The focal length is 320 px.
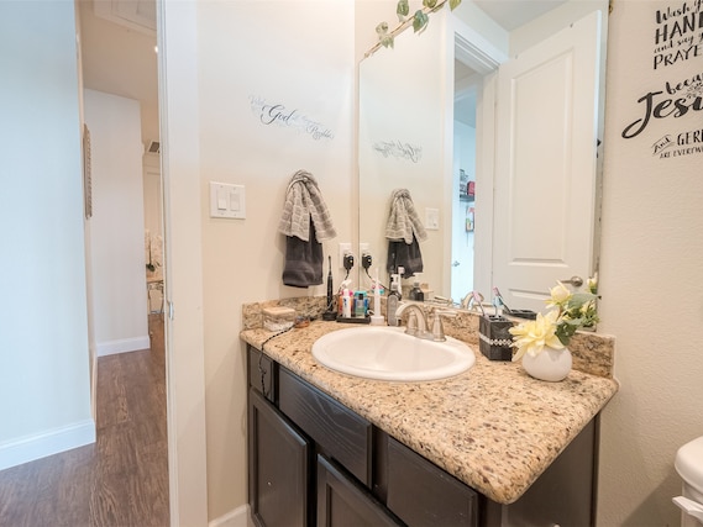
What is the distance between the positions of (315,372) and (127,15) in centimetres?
259

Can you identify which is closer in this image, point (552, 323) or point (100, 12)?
point (552, 323)

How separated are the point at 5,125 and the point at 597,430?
2.72 metres

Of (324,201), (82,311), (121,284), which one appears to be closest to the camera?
(324,201)

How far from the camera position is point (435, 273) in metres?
1.27

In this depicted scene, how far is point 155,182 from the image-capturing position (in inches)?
192

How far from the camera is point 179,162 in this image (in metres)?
1.06

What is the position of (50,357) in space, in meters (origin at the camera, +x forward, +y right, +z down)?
(1.74, -1.67, 0.52)

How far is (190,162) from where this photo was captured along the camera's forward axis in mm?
1080

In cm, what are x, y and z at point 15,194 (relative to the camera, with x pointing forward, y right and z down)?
(162, -174, -36)

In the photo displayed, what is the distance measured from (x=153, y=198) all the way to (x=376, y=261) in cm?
481

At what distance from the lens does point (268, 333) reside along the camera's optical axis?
1.16 m

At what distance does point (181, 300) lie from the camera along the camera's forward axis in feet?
3.55

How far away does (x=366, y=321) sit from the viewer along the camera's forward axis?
131 centimetres

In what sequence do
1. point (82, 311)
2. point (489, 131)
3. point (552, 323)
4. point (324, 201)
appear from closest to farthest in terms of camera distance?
1. point (552, 323)
2. point (489, 131)
3. point (324, 201)
4. point (82, 311)

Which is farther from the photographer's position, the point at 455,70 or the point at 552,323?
the point at 455,70

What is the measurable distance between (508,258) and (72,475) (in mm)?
2262

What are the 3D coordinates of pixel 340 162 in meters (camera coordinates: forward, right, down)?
(1.46, -0.05, -0.46)

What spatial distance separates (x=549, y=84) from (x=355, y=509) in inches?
46.8

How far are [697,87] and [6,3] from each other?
2782mm

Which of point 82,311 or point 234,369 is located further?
point 82,311

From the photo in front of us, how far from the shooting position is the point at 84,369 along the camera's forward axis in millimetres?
1842

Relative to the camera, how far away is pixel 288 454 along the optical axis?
0.95 m
